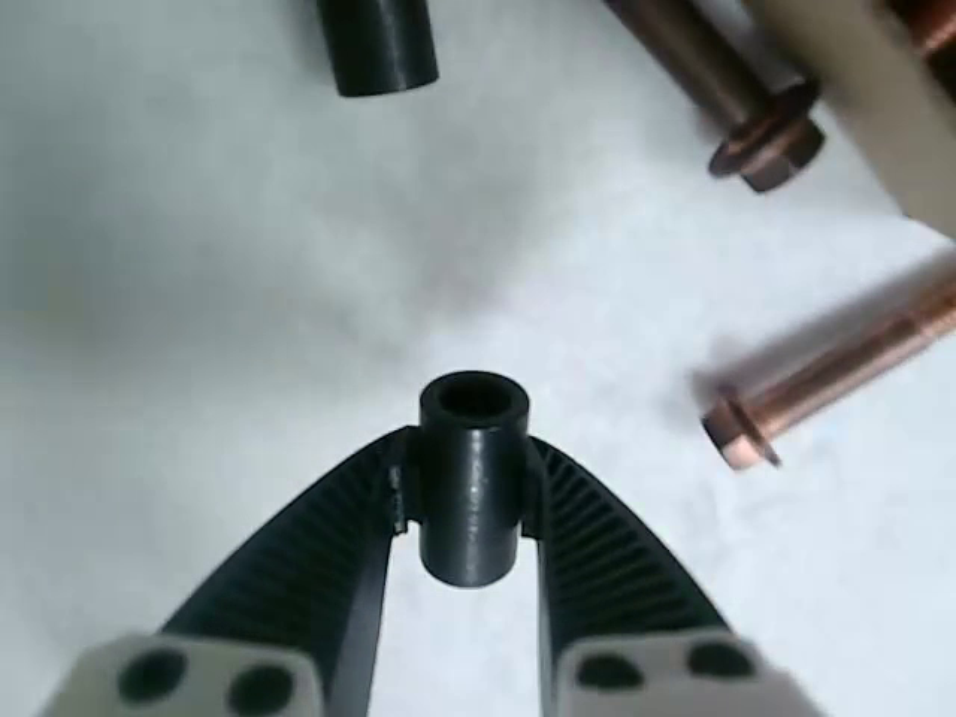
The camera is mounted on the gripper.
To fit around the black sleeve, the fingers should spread 2.7 cm.
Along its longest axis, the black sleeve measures 4.0 cm.
